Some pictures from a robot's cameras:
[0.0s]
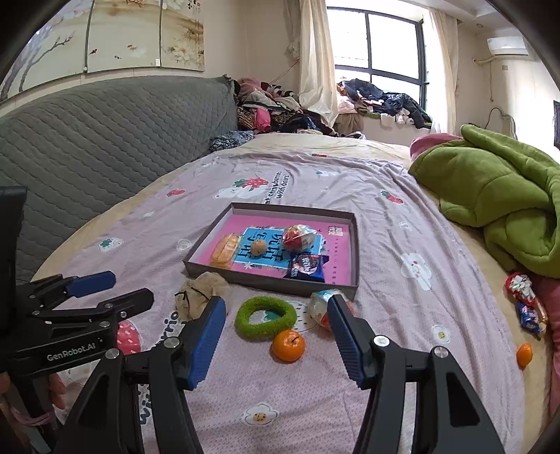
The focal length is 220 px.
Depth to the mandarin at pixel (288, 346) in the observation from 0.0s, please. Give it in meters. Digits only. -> 0.229
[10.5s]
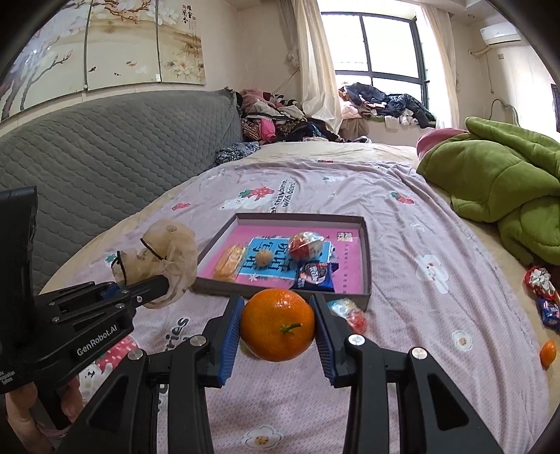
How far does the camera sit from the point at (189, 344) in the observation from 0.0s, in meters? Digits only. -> 0.075
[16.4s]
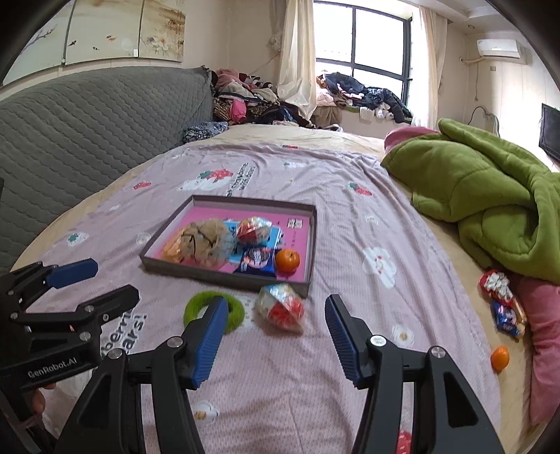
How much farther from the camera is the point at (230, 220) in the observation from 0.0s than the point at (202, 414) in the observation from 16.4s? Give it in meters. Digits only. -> 0.357
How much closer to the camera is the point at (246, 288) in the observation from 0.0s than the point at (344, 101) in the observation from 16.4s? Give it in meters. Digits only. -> 1.844
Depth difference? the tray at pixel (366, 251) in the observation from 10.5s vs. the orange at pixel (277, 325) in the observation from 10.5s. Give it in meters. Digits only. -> 0.261
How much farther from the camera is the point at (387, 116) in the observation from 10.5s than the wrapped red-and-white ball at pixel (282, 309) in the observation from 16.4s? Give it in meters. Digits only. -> 1.852
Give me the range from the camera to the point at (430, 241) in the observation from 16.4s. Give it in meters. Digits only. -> 0.406
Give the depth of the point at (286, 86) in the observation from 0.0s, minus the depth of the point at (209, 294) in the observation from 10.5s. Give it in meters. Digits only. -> 1.782
